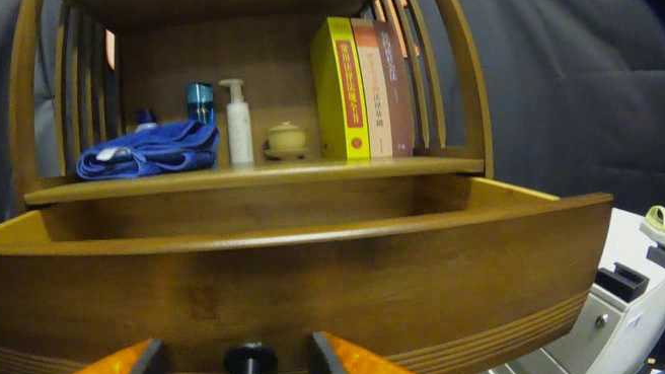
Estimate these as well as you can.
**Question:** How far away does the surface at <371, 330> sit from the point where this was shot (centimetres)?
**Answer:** Approximately 16.3 centimetres.

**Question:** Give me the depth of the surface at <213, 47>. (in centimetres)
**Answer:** I'd estimate 62.5 centimetres.

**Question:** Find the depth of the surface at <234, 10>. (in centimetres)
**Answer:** Roughly 59.2 centimetres from the viewpoint.

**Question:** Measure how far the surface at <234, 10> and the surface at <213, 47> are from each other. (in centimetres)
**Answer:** About 10.7 centimetres, straight-line.

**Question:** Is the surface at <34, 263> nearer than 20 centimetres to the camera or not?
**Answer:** Yes

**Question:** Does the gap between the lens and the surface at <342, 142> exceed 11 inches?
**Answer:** Yes

